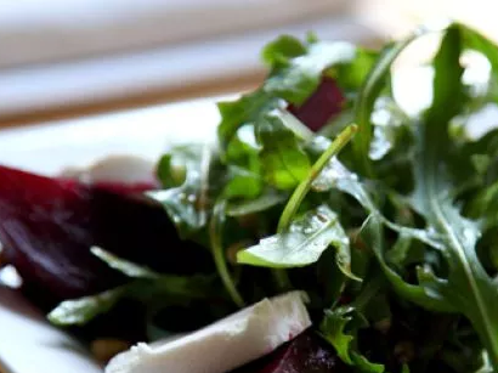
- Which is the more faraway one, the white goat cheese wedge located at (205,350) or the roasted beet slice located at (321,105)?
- the roasted beet slice
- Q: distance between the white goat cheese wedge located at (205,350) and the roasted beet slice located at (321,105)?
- ~4.0 inches
